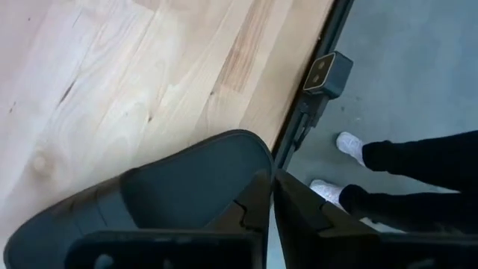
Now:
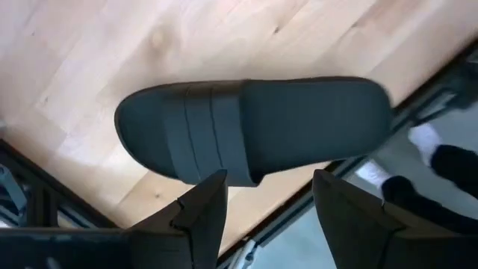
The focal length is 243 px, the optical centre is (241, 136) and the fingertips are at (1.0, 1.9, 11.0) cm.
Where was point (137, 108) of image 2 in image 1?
[27, 240]
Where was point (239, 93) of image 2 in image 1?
[119, 188]
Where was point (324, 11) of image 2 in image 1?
[184, 90]
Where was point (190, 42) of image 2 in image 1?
[74, 155]
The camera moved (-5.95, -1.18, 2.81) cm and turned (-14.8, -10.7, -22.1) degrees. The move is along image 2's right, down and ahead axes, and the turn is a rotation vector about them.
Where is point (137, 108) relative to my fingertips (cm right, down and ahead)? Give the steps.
In image 1: (27, 240)
Lens distortion: too large to triangulate
Depth ≈ 22.9 cm
Right of the camera = (x − centre x) × depth ÷ focal length = (137 − 241) × 22.9 ÷ 243 = -9.8 cm
Down from the camera = (y − centre y) × depth ÷ focal length = (108 − 136) × 22.9 ÷ 243 = -2.6 cm
From the fingertips = (right, down, depth) − fingertips = (-9.8, -2.6, 22.9) − (1.0, 1.9, 11.0) = (-10.8, -4.5, 11.9) cm
Between the fingers? no
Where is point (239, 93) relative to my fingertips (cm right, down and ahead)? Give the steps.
In image 1: (119, 188)
Lens distortion: small
With the camera's turn undone = (119, 188) rotated by (14.8, 10.7, 22.1) degrees = (173, 87)
Parallax in x = 173 − 239 = -66 px
Pixels from centre = 173 − 241 = -68 px
Depth = (focal length × move right − pixels from centre × move ahead) ÷ parallax = (243 × (-5.95) − (-68) × 2.81) ÷ (-66) = (-1445.85 − (-191.08)) ÷ (-66) = -1254.77 ÷ (-66) = 19.0 cm
Right of the camera = (x − centre x) × depth ÷ focal length = (239 − 241) × 19.0 ÷ 243 = -0.2 cm
Down from the camera = (y − centre y) × depth ÷ focal length = (93 − 136) × 19.0 ÷ 243 = -3.4 cm
From the fingertips = (right, down, depth) − fingertips = (-0.2, -3.4, 19.0) − (1.0, 1.9, 11.0) = (-1.2, -5.3, 8.0) cm
Between the fingers? no
